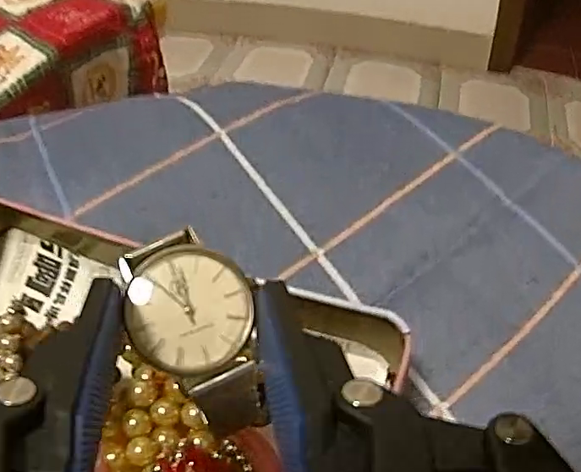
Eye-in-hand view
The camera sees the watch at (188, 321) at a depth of 11.5 centimeters.
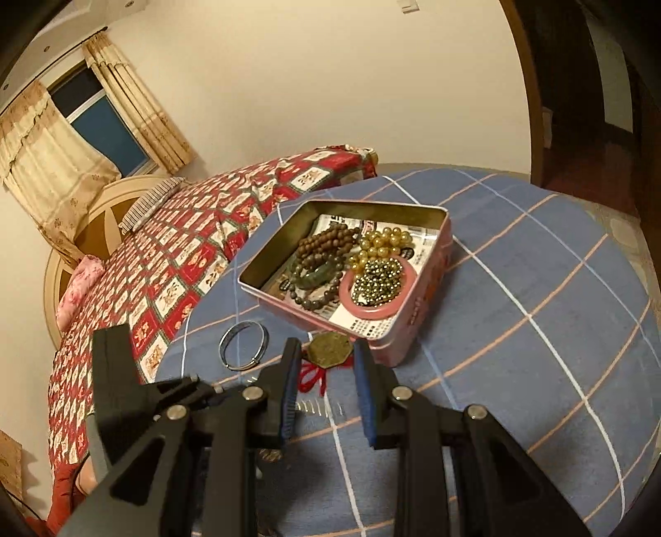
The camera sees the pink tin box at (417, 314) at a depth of 19.0 centimeters.
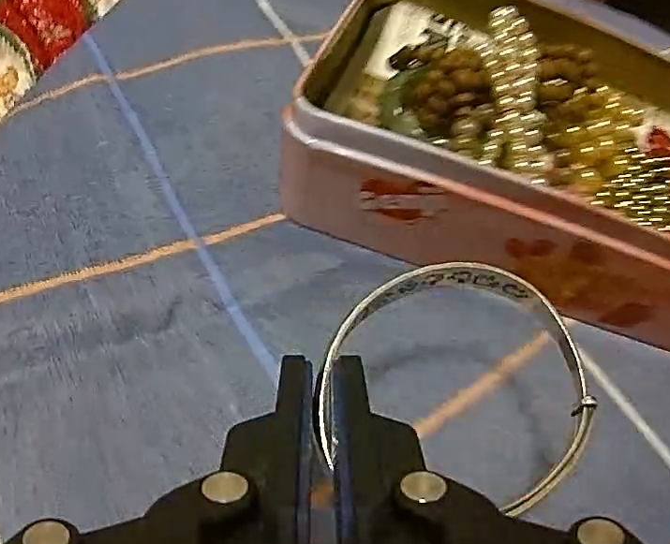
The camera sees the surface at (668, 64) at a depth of 25.0 centimeters.
